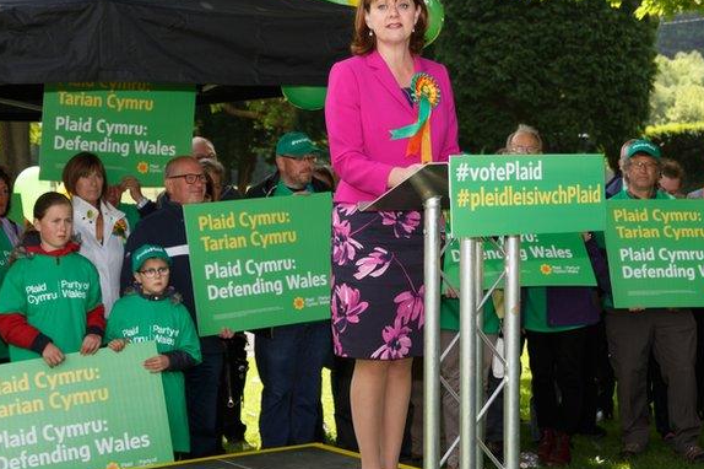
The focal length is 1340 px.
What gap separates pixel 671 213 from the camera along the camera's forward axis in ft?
29.3

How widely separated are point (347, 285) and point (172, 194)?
3.30m

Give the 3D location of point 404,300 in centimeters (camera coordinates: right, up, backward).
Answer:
(20, -25, -505)

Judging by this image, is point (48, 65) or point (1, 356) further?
point (1, 356)

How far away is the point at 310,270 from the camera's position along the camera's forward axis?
7987 mm

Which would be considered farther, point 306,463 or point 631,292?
point 631,292

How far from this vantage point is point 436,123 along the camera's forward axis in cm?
501

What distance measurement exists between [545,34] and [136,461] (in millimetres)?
29377

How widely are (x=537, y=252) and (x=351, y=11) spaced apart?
2050mm

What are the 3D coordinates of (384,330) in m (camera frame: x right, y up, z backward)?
(0.12, -0.36, -5.01)

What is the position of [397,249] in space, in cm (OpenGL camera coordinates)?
(17, -6, -503)

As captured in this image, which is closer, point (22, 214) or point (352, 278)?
point (352, 278)

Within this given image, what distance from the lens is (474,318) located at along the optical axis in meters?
4.61

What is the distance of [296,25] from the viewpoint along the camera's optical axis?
718cm

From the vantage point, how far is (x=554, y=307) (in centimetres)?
861

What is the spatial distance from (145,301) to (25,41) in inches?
65.5

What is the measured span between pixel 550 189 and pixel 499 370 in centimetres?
65

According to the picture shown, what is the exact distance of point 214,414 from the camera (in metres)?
8.19

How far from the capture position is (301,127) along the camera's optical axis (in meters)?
36.6

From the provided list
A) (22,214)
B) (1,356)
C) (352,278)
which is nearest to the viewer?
(352,278)

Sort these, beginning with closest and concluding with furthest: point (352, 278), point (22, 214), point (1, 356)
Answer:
point (352, 278) < point (1, 356) < point (22, 214)

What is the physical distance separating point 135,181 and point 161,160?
448mm

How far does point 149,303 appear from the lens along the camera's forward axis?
740 cm
